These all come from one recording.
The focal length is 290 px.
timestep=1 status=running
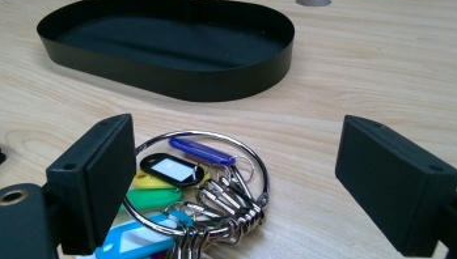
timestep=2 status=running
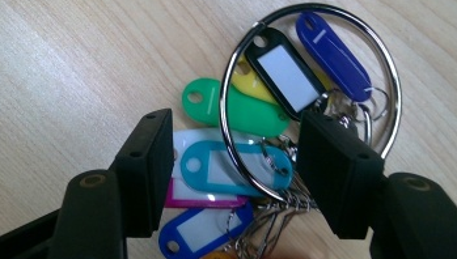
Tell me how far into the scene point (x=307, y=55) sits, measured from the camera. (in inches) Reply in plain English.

Maybe 5 inches.

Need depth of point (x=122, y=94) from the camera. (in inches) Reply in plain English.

It's 5 inches away.

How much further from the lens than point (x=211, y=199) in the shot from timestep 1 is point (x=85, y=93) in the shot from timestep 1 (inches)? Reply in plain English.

Looks like 4 inches.

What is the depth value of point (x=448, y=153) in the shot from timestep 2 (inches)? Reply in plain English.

Around 6 inches.

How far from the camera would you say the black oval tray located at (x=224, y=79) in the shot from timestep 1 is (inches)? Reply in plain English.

It's about 9 inches away.

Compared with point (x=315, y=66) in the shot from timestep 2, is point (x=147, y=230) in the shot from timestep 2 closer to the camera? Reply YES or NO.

YES

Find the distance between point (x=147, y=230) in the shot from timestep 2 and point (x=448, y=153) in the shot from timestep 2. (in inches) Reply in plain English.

They're about 6 inches apart.

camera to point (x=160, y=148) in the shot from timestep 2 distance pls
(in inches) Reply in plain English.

Depth: 3 inches.

